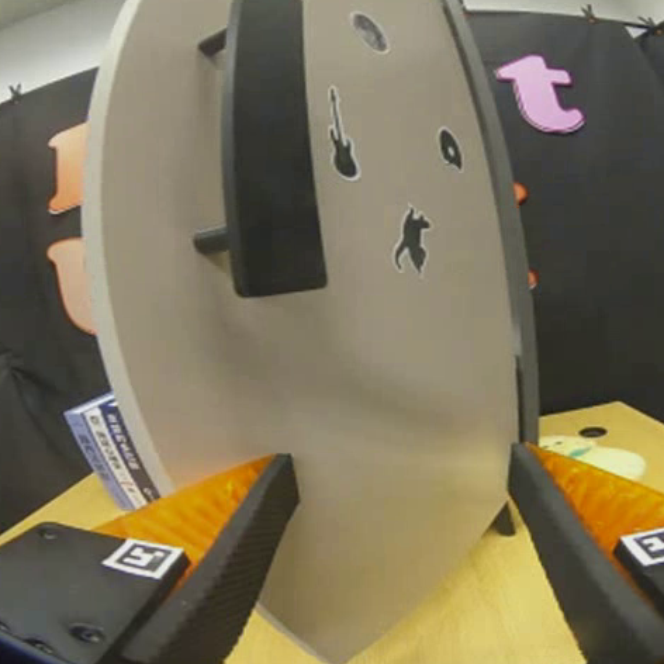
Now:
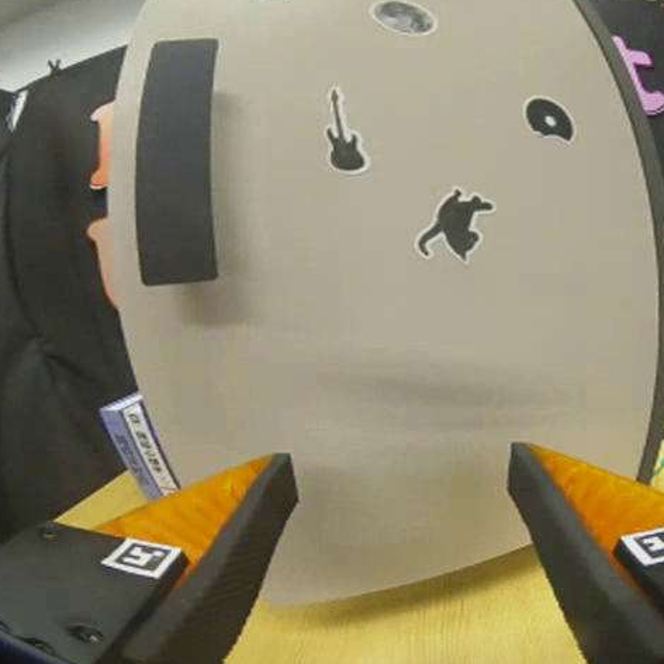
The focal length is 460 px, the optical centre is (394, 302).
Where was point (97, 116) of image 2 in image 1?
[57, 141]
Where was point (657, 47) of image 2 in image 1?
[580, 64]
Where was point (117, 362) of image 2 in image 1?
[82, 375]
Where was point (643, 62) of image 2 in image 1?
[562, 81]
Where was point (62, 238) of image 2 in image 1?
[24, 259]
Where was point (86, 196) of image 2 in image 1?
[45, 219]
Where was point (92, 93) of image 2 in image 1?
[50, 119]
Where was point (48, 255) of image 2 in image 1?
[11, 275]
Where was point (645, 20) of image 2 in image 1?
[571, 37]
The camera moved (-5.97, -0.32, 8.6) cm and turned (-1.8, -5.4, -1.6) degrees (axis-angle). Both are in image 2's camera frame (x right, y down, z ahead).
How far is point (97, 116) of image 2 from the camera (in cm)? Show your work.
Same point in image 1: (57, 141)
Lens distortion: too large to triangulate
Depth ≈ 97.1 cm
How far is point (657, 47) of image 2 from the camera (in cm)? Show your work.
Same point in image 1: (580, 64)
Lens distortion: too large to triangulate
Depth ≈ 88.1 cm
